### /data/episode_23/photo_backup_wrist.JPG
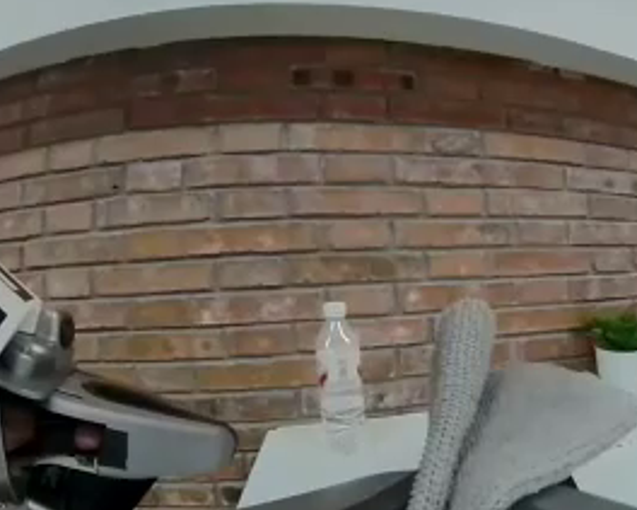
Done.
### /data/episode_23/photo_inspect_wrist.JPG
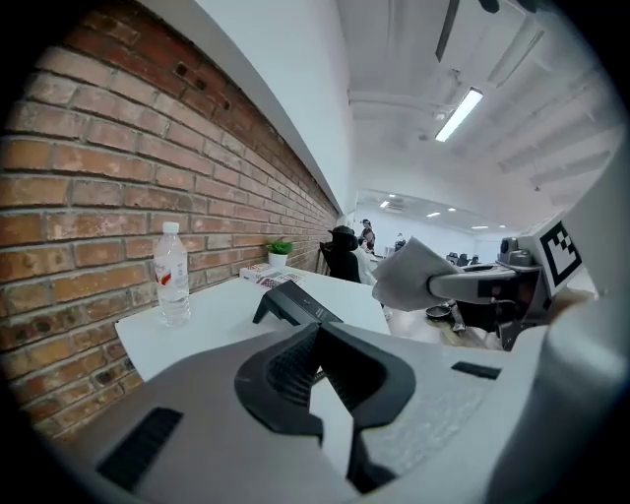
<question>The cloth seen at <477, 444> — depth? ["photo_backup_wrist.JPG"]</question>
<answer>8.3 centimeters</answer>
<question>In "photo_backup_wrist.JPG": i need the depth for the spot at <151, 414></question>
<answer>19.0 centimeters</answer>
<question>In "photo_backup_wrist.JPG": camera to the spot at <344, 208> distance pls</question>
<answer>65.3 centimeters</answer>
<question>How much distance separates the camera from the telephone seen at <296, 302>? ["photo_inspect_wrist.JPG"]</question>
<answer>34.4 centimeters</answer>
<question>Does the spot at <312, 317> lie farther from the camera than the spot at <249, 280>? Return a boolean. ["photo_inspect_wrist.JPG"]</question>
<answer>False</answer>
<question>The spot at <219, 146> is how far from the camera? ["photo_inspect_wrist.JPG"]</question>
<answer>37.0 centimeters</answer>
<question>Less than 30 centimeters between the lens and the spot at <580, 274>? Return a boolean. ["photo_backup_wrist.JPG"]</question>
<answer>False</answer>
